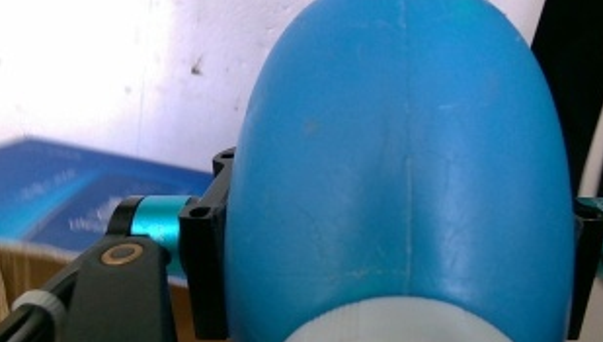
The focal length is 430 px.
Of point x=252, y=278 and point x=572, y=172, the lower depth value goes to point x=252, y=278.
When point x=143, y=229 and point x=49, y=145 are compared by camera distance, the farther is point x=49, y=145.
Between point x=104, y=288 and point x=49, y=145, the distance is 0.337 m.
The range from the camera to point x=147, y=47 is 0.343 m.
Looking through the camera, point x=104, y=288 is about 0.066 m away.
